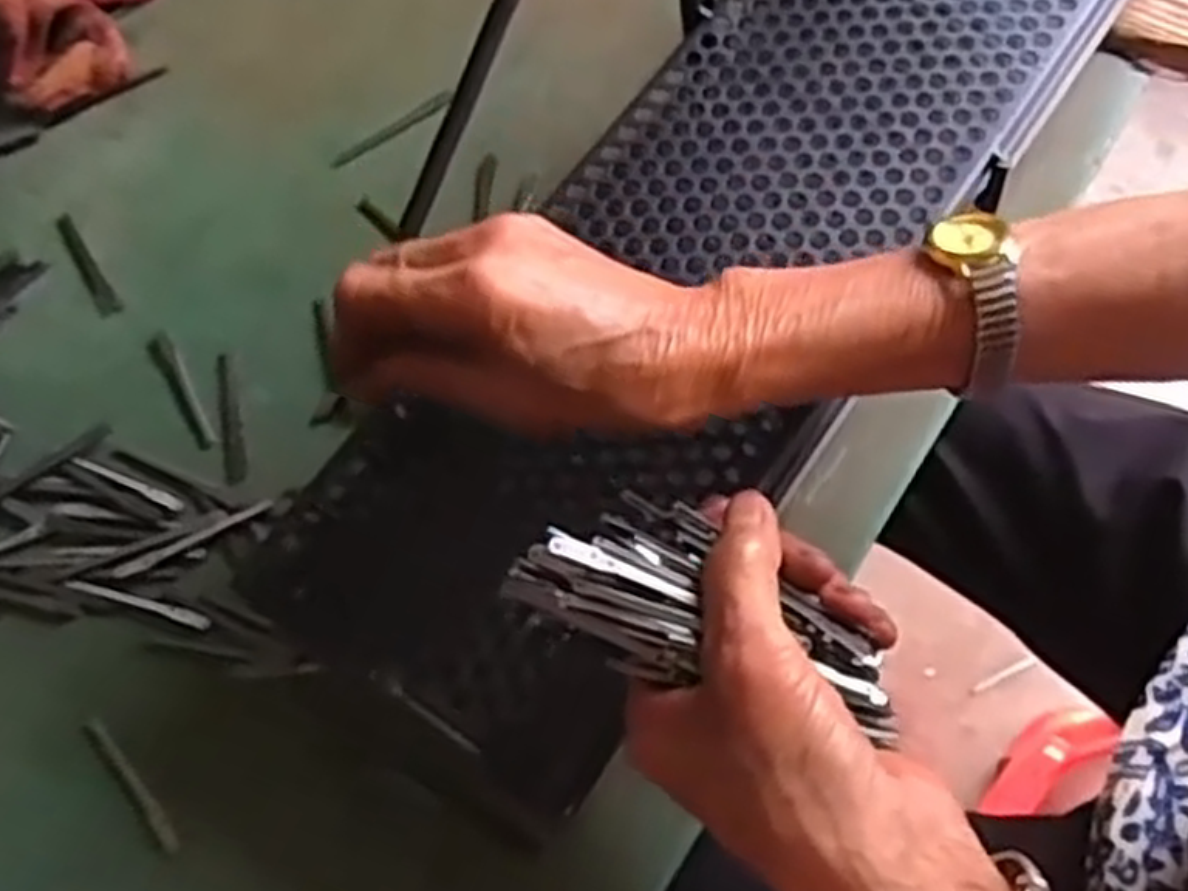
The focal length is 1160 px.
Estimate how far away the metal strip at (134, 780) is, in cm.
44.0
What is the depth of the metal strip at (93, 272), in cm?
55.3
